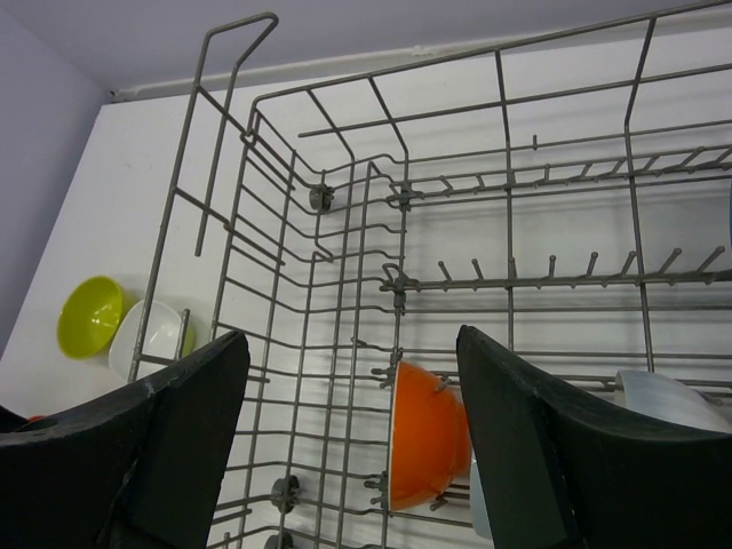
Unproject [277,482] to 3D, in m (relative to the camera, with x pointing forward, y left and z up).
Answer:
(0.463, 0.094, -0.210)

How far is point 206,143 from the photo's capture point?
2.222ft

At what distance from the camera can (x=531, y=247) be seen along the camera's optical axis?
0.444 m

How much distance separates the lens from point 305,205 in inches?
22.53

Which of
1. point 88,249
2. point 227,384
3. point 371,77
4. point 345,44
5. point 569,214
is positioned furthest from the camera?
point 88,249

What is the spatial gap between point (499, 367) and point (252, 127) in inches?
14.60

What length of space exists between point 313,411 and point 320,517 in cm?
10.3

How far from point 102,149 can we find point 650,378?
0.846m

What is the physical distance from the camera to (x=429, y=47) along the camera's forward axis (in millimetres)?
592

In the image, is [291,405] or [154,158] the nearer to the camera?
[291,405]

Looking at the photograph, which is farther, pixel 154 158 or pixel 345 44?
pixel 154 158

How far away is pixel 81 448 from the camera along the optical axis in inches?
2.48

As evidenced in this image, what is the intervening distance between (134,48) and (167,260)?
36.5 centimetres

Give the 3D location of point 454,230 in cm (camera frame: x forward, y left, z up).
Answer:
(48.0, -9.1, 5.0)

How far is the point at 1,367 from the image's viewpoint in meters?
0.679

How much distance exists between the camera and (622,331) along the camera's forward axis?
0.386m

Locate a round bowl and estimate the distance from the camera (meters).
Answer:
(93, 315), 0.617 meters

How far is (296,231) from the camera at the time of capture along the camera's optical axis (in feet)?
1.768
